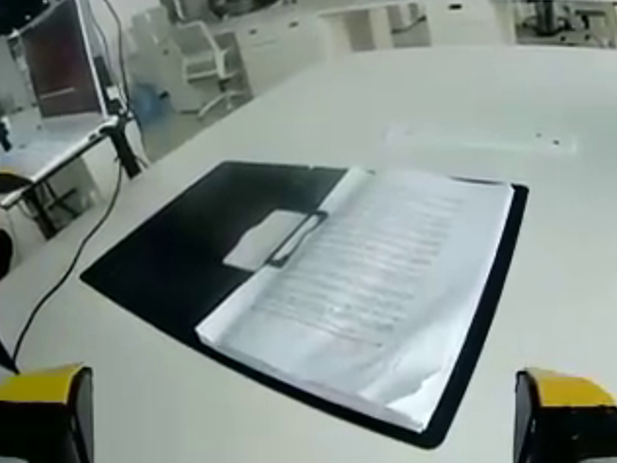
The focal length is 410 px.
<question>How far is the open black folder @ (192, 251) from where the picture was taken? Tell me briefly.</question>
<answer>Close to 490 millimetres.</answer>
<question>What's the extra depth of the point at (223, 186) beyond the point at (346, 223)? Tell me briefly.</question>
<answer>Roughly 175 millimetres.</answer>
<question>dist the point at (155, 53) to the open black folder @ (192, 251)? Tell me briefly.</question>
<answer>It comes to 3753 millimetres.</answer>
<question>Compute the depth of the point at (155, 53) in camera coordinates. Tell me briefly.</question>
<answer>It's roughly 3536 millimetres from the lens.</answer>
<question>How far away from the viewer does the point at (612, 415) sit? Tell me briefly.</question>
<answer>Estimated at 70 millimetres.</answer>
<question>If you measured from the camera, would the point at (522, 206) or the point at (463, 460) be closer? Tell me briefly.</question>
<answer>That would be the point at (463, 460).</answer>
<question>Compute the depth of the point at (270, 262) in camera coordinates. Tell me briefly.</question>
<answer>Roughly 423 millimetres from the viewpoint.</answer>
